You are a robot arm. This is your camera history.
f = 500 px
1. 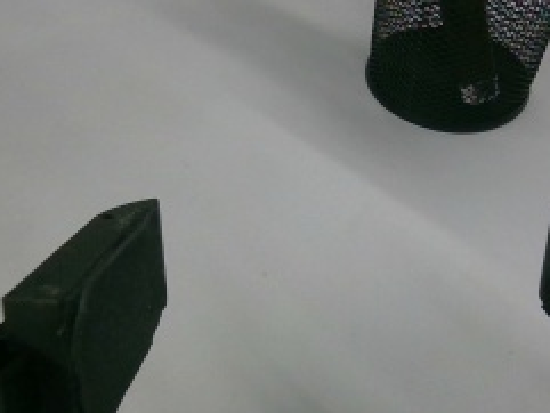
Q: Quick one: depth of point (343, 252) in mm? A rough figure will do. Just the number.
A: 191
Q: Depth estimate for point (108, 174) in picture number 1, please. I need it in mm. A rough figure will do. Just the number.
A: 223
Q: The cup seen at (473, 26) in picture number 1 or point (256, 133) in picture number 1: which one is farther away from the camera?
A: point (256, 133) in picture number 1
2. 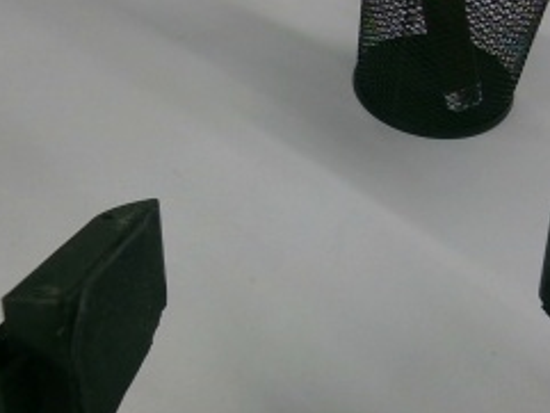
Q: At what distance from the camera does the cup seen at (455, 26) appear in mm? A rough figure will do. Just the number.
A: 191
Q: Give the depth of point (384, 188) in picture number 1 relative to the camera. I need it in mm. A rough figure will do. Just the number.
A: 211
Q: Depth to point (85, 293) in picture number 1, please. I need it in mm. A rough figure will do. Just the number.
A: 67
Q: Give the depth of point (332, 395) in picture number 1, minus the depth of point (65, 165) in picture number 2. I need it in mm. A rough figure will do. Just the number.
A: -75
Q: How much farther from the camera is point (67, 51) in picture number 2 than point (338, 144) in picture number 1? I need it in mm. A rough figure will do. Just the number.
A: 64
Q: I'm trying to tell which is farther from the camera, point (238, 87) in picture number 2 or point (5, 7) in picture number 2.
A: point (5, 7) in picture number 2
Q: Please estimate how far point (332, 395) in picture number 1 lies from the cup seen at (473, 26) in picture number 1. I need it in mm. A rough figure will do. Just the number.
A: 148
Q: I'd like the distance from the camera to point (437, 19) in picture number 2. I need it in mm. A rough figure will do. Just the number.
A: 190
